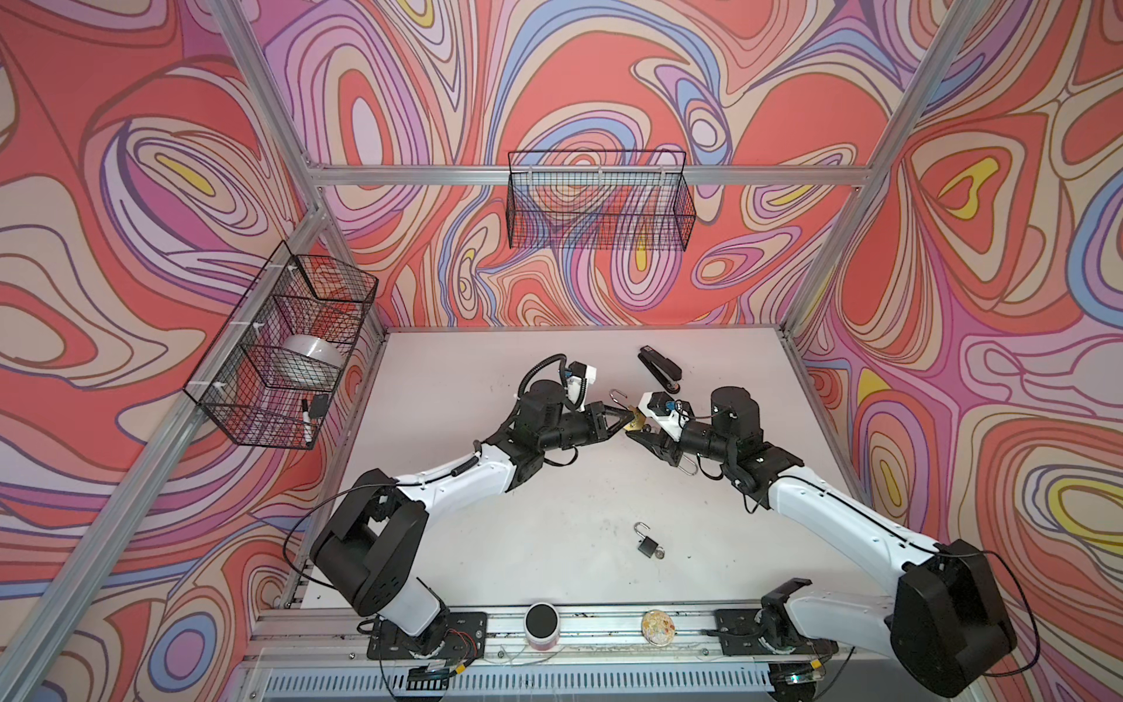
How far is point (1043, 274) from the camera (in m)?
0.61
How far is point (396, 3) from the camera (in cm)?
72.9
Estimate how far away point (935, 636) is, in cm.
40.3
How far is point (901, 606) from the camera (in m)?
0.43
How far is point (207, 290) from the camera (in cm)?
67.2
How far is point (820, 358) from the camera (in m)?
1.15
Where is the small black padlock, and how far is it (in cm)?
(648, 546), 83.9 cm
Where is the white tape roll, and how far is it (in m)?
(311, 360), 0.707 m
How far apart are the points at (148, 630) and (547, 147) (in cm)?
102.3
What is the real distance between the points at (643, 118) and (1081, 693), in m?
1.12
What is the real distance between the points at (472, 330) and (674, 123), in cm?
74.7
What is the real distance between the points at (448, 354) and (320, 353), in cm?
54.9
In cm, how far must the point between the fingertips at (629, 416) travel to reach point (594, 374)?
10.4
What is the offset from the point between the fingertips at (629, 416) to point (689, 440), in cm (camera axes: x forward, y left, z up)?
-8.9, -8.6, -3.0
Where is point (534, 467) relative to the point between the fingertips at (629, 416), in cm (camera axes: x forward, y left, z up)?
-13.6, 16.6, -6.4
